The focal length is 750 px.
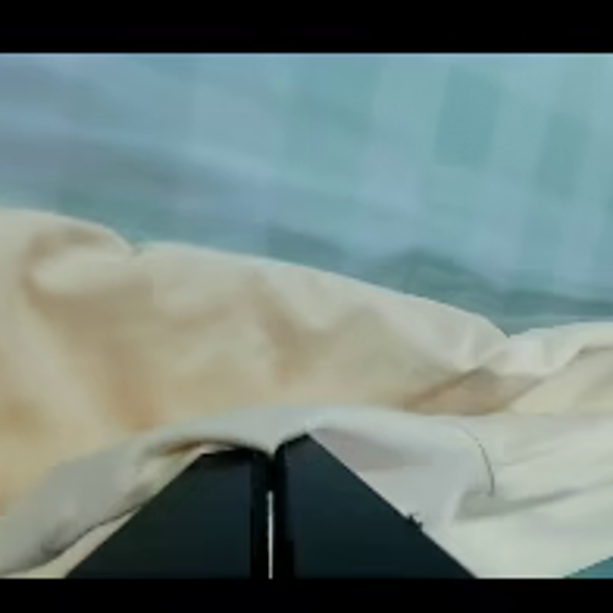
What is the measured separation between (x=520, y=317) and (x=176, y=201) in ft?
0.716

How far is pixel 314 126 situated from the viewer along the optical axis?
0.914 feet

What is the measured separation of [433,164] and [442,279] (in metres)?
0.054

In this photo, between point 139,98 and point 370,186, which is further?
point 370,186

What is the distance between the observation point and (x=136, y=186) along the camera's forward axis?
0.236 metres

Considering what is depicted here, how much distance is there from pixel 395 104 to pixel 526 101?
9.0 cm

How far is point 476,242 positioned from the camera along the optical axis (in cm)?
35.7

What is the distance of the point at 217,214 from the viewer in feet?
0.847

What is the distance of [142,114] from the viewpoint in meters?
0.232

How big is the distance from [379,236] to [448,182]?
46mm

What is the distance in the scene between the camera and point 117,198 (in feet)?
0.762

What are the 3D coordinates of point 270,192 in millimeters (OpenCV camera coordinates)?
(-13, -41, 271)

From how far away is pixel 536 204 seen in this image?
383mm

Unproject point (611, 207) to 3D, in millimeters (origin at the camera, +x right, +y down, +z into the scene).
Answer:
(171, -55, 431)

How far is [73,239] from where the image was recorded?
0.223 m

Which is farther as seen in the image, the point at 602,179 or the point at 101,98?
the point at 602,179

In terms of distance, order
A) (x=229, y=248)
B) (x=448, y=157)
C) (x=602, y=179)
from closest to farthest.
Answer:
(x=229, y=248)
(x=448, y=157)
(x=602, y=179)

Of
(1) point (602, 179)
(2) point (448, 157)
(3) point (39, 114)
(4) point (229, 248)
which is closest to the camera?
(3) point (39, 114)

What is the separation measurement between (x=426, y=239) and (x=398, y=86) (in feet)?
0.223

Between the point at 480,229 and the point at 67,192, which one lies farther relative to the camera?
the point at 480,229

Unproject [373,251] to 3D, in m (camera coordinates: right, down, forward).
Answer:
(0.028, -0.023, 0.313)

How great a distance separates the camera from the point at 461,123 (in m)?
0.332

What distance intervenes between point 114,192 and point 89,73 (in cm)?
3.5
